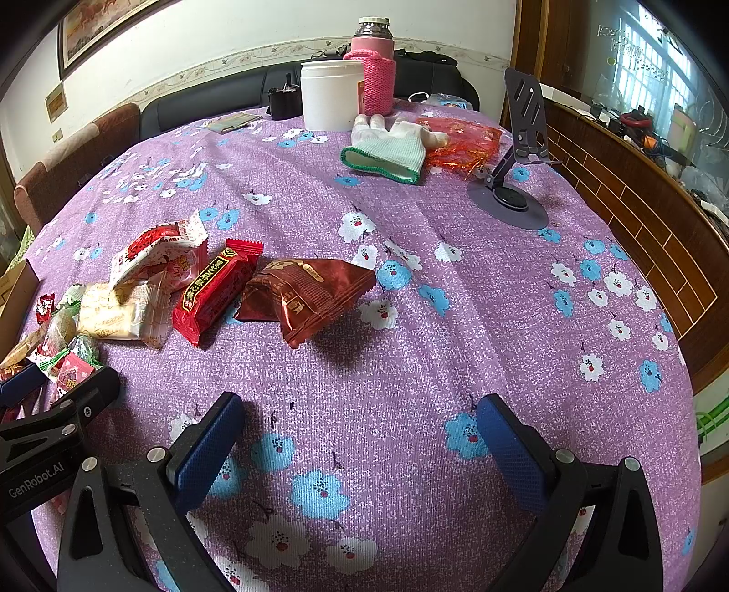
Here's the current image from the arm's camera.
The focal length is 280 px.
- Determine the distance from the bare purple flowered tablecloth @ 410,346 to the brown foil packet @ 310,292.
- Around 5.4 centimeters.
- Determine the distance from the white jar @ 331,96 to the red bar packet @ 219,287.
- Around 29.2 centimeters.
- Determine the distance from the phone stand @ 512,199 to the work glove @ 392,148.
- Around 12.0 centimeters.
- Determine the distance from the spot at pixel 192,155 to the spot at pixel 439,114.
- Around 39.4 centimeters.
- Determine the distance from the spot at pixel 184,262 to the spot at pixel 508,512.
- Around 21.1 centimeters.
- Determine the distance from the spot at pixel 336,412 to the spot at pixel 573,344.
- Around 13.7 centimeters.
